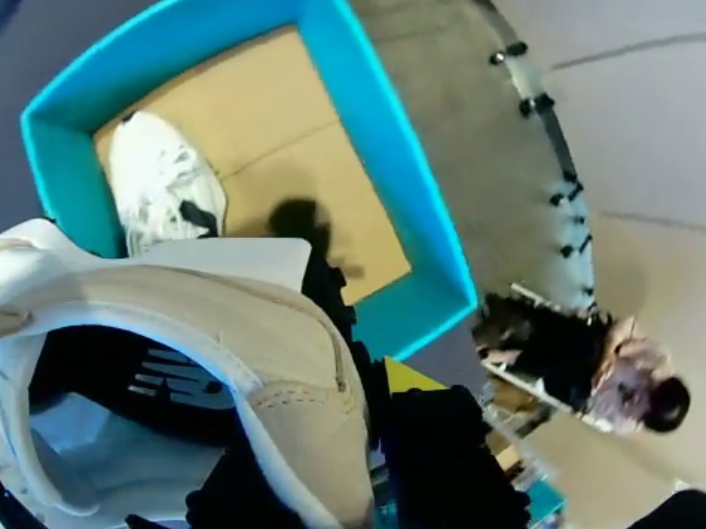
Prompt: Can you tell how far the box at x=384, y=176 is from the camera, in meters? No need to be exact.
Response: 0.32 m

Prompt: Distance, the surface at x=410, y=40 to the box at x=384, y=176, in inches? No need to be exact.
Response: 44 in

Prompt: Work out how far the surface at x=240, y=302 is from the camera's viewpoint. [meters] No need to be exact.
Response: 0.08 m

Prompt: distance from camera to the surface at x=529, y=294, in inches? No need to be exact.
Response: 56 in

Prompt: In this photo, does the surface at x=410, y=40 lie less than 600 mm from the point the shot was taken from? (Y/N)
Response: N

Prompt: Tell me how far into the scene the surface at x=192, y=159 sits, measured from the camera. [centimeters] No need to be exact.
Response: 25 cm

